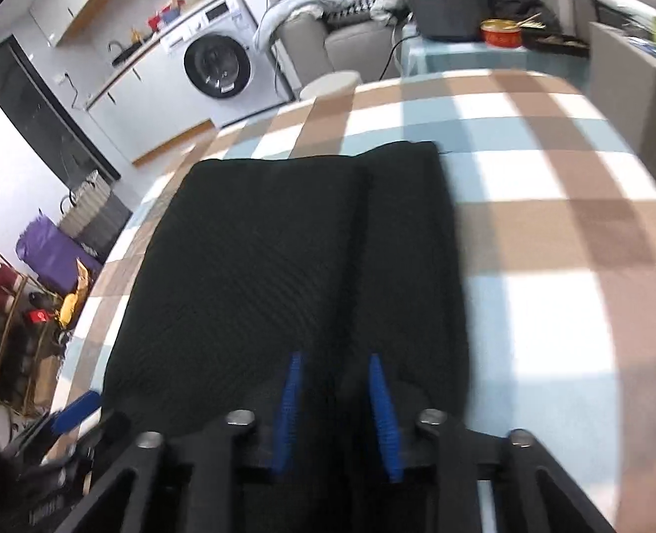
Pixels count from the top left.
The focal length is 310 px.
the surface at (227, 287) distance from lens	19.6 cm
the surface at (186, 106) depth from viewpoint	207.6 cm
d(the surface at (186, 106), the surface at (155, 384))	260.6 cm
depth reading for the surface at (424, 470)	5.8 cm
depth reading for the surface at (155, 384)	16.9 cm
